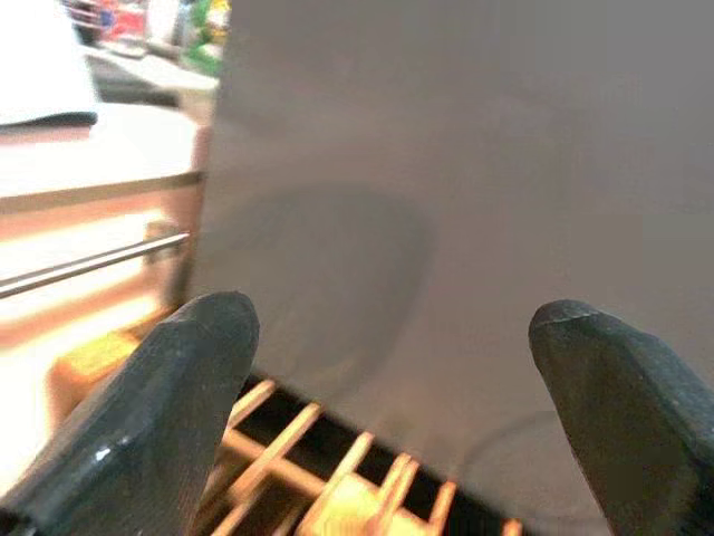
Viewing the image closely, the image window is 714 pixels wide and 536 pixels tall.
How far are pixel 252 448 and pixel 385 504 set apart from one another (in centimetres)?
10.0

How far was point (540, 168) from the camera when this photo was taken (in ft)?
0.81

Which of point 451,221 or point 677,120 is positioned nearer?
point 677,120

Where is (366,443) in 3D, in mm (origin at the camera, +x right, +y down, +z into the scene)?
(4, 132, 342)

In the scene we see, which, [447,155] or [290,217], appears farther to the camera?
[290,217]

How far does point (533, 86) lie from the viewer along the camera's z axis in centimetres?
23.8

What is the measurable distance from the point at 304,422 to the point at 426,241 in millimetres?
171

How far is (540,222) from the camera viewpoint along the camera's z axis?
256mm

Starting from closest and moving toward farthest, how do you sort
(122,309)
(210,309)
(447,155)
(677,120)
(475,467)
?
1. (210,309)
2. (677,120)
3. (447,155)
4. (475,467)
5. (122,309)

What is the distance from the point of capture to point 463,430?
1.030 feet

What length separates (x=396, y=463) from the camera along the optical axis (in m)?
0.33

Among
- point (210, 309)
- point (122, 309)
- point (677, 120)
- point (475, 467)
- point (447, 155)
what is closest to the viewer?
point (210, 309)

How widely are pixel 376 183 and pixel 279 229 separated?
8.4 centimetres

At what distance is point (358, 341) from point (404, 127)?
15.0 cm

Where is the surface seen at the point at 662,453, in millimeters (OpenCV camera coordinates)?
(41, 25, 62)

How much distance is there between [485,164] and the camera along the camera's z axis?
0.848 feet

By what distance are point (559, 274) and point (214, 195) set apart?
0.25 meters

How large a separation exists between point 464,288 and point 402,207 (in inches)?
2.52

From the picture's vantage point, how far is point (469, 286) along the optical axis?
28.3 centimetres

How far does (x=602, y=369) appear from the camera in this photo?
0.248 feet

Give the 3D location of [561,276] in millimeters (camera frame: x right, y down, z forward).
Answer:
(115, 5, 260)

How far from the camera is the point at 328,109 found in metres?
0.29

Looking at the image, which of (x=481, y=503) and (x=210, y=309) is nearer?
(x=210, y=309)
